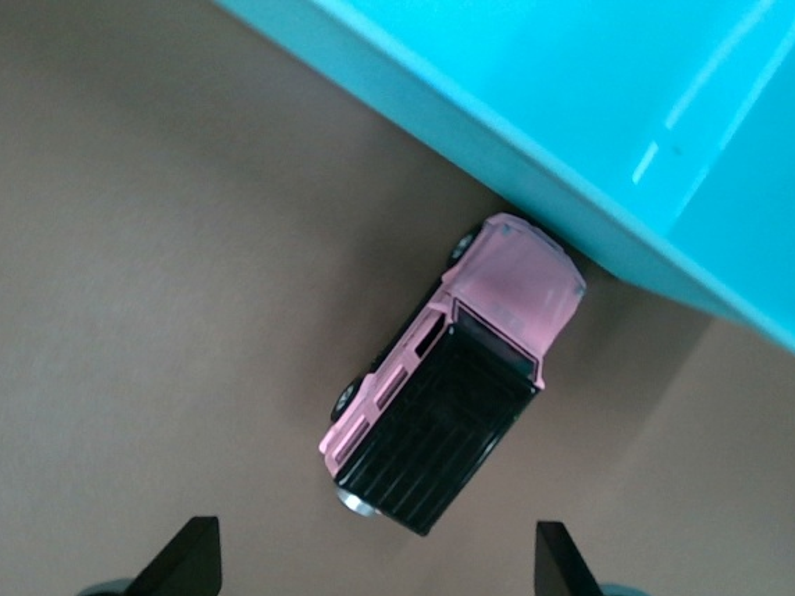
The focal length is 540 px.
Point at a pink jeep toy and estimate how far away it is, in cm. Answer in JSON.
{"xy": [449, 377], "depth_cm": 19.1}
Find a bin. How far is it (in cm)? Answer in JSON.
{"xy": [637, 138], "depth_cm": 22.4}
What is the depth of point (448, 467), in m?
0.197
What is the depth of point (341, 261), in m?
0.213
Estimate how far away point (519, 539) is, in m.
0.248
